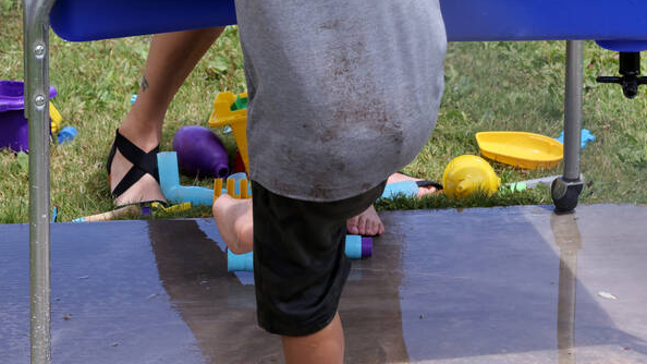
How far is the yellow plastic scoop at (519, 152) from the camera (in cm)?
700.0
